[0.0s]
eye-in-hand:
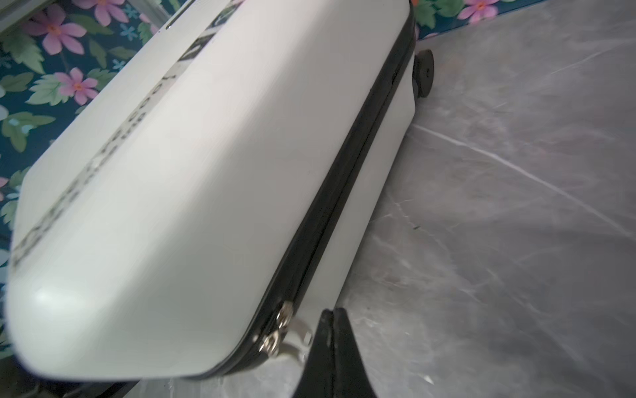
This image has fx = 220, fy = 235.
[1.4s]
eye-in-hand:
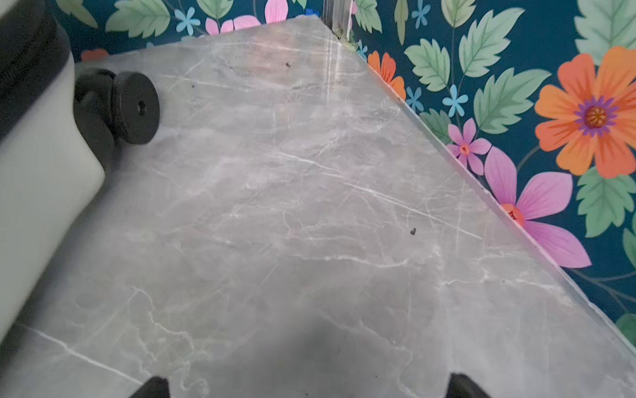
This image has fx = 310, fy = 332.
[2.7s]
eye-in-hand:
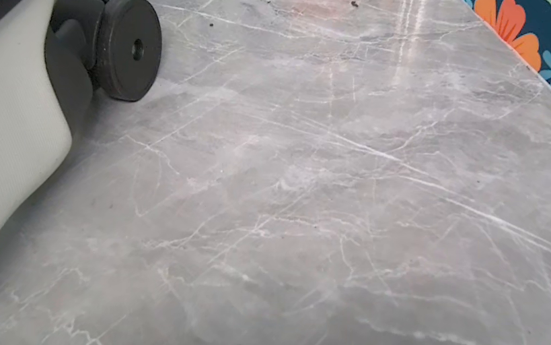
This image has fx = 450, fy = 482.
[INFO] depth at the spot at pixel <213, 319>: 20 cm
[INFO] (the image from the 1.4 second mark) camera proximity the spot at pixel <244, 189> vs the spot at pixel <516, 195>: the spot at pixel <244, 189>
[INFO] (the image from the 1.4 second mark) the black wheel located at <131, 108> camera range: 26 cm
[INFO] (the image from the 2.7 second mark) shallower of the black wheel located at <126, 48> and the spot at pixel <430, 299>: the spot at pixel <430, 299>
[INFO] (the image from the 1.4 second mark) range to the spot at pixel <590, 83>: 23 cm
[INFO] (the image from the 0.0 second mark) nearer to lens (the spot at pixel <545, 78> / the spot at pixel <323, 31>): the spot at pixel <323, 31>
